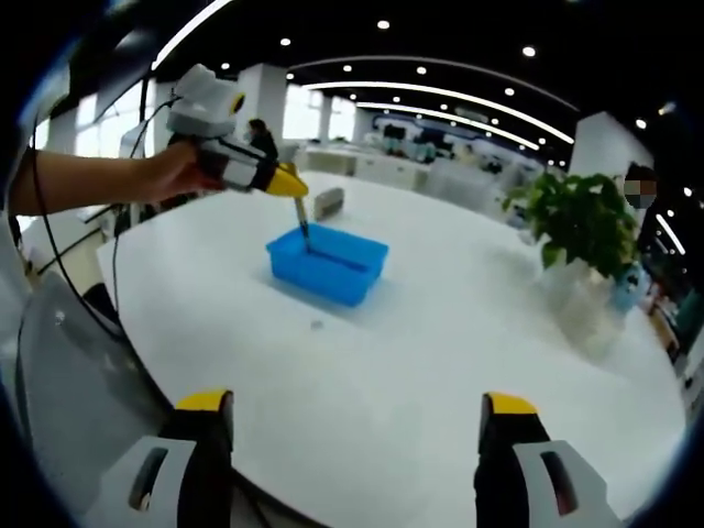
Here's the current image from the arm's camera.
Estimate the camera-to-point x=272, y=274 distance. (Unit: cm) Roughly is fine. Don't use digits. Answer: Thirty-seven centimetres
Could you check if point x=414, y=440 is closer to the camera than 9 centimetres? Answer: No
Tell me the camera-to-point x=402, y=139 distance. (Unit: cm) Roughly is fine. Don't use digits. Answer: Four hundred forty-five centimetres
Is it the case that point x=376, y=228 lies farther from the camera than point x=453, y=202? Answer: No
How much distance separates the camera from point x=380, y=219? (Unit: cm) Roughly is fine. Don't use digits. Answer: Sixty-five centimetres
